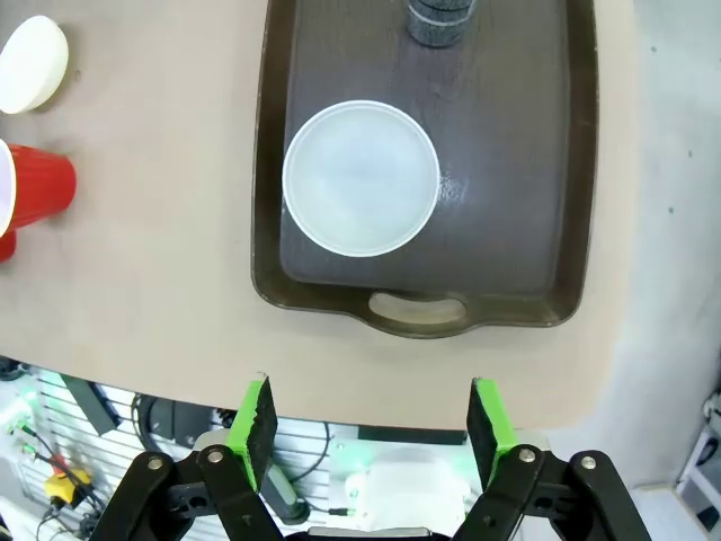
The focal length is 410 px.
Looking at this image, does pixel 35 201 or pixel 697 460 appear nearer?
pixel 35 201

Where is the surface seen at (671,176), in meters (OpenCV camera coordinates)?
(1.095, -0.370, 1.142)

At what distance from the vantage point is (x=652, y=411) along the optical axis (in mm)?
1341

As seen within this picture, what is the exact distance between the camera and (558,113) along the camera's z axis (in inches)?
12.35

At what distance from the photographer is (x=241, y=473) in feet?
0.287

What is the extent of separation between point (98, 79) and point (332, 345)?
1.222ft

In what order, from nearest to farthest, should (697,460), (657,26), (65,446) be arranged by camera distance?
(65,446) < (657,26) < (697,460)

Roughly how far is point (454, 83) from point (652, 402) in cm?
164.2

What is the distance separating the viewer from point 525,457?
9.1 centimetres

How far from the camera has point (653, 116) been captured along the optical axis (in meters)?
1.103

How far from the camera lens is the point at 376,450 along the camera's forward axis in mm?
556

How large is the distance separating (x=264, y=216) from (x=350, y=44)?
16.7cm

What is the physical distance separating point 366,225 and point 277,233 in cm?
8.0

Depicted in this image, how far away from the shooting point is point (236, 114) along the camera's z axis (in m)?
0.333

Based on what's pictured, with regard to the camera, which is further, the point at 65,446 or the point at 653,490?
the point at 653,490

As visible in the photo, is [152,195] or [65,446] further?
[65,446]

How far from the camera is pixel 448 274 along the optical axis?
1.152ft

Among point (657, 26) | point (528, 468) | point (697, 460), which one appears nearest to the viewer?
point (528, 468)

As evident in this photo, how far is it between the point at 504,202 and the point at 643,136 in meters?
1.231

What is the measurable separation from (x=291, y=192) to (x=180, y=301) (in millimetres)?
170

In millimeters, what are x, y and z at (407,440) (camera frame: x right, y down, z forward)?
(58, 227, 547)

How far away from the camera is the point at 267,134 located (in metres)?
0.317

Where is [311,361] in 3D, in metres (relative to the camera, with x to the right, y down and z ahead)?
(-0.052, 0.077, 0.380)
